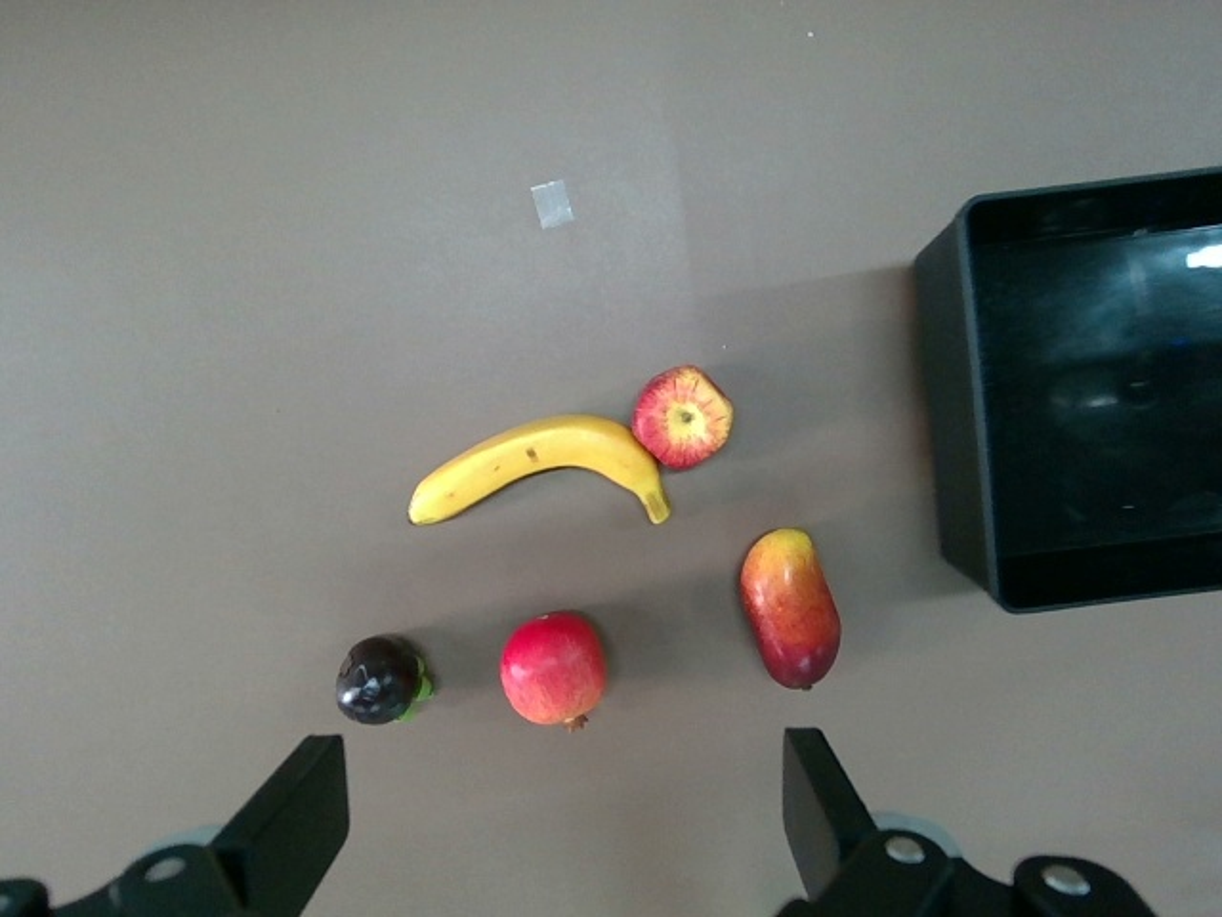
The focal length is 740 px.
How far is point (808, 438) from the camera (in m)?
0.563
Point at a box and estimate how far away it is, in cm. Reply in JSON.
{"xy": [1072, 300], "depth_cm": 55.0}
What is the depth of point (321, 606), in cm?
57.2
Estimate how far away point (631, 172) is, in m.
0.528
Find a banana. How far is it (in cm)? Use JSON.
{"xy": [566, 440], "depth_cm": 51.9}
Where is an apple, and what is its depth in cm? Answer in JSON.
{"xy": [684, 415], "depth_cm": 49.5}
